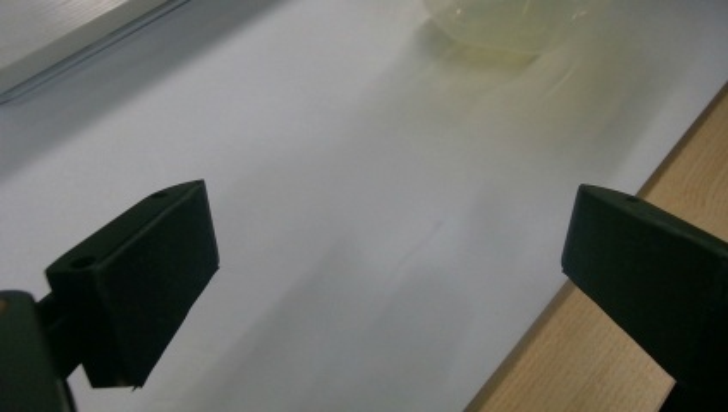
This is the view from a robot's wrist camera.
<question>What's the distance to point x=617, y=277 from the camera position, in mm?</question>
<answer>71 mm.</answer>
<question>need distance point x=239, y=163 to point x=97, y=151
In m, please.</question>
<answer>0.065 m.</answer>
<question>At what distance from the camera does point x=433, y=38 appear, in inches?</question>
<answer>7.4 in.</answer>
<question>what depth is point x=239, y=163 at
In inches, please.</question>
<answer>6.1 in.</answer>
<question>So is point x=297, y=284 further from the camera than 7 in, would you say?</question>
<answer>No.</answer>
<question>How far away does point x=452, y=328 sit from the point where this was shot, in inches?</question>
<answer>4.7 in.</answer>
